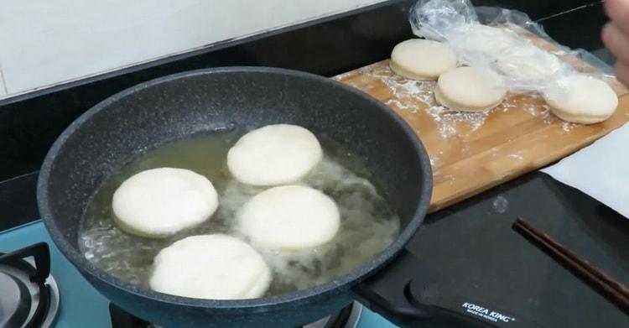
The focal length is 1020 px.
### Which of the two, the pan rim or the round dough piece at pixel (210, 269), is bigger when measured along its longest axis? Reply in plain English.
The pan rim comes out bigger.

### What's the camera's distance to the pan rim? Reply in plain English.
Its depth is about 68 cm.

